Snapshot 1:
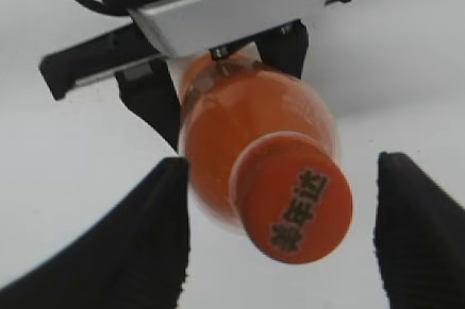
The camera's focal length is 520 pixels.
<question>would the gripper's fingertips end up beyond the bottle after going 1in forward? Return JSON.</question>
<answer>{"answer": false}</answer>
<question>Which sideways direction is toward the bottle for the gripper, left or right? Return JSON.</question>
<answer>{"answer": "left"}</answer>
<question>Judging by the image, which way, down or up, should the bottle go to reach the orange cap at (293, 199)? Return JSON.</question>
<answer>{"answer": "down"}</answer>
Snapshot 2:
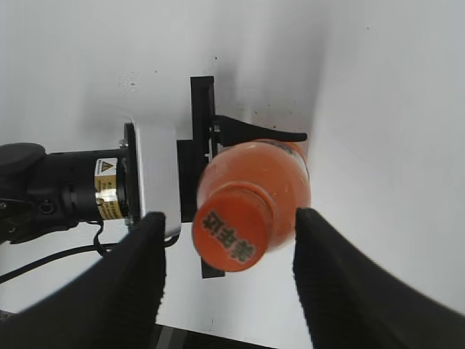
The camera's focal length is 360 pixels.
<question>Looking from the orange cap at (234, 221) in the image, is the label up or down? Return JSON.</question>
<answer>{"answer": "up"}</answer>
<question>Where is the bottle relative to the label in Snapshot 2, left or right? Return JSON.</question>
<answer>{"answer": "right"}</answer>
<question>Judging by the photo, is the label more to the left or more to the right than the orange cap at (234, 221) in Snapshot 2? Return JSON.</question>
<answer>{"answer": "left"}</answer>
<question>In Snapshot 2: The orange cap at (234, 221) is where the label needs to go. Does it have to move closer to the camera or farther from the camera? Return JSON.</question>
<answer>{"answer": "closer"}</answer>
